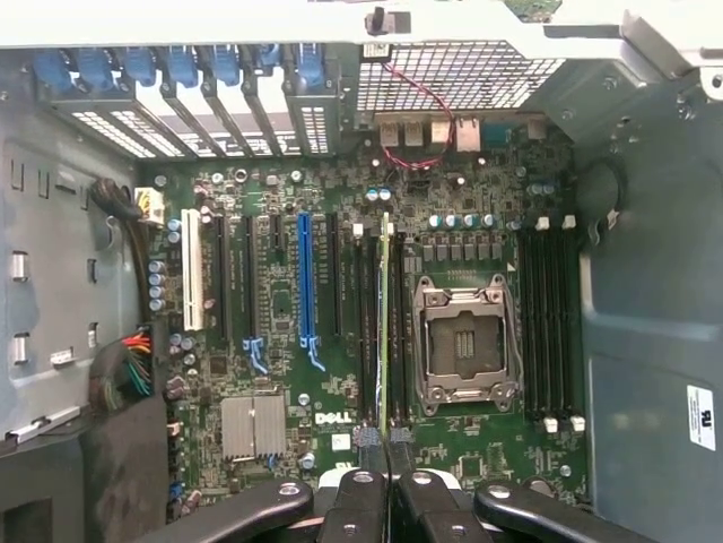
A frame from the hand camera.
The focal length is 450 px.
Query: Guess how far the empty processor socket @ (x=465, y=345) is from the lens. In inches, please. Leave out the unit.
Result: 13.0
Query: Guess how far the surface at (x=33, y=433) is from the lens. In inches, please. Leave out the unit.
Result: 8.0
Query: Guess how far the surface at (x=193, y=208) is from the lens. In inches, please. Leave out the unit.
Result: 12.9
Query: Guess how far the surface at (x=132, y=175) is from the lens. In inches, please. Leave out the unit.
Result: 12.5
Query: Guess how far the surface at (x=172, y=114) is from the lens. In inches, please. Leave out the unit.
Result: 9.7
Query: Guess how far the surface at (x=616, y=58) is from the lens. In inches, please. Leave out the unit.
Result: 8.1
